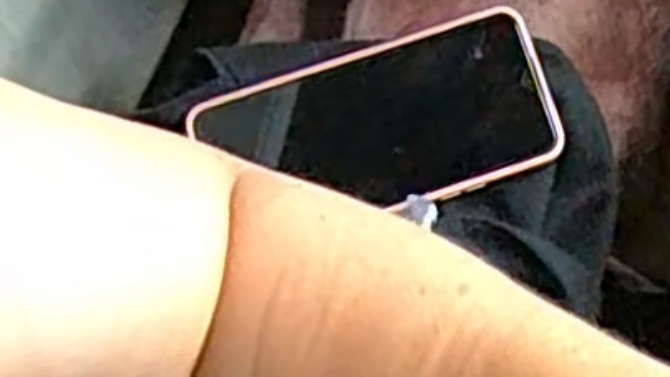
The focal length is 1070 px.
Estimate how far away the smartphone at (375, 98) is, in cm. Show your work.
Opposite edges: (187, 136), (525, 23)
Actual span across the line of sight ≈ 16.7 cm
Span in pixels = √((525 - 187)² + (136 - 23)²) = 356 px
Depth = focal length × actual span / span in pixels = 1070 × 16.7 / 356 = 50.2 cm
